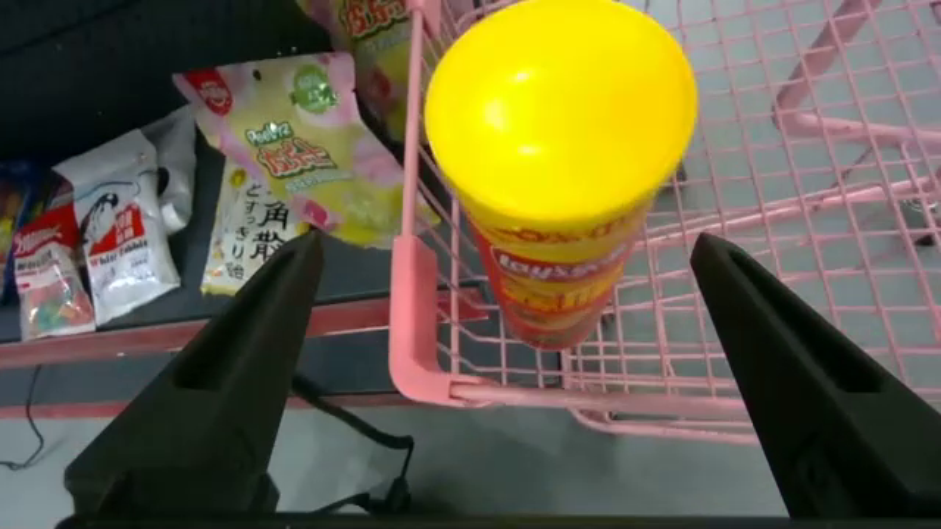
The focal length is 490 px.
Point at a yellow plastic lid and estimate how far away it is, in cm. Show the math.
Pixel: (560, 105)
Edges: (425, 112), (696, 112)
Apparent span = 696 - 425 = 271 px
True span: about 7.1 cm
Depth = focal length * true span / apparent span = 490 * 7.1 / 271 = 12.8 cm
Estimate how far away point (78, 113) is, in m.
0.664
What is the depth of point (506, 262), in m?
0.167
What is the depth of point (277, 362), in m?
0.097
